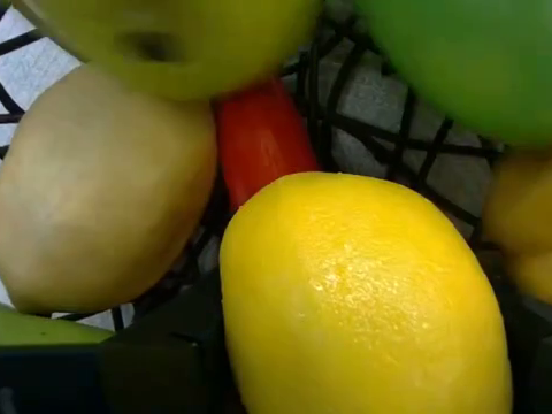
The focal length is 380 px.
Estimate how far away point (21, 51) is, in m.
0.161
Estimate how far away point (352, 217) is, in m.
0.070
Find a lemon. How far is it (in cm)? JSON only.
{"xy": [368, 300], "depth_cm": 6.2}
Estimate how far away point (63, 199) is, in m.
0.095
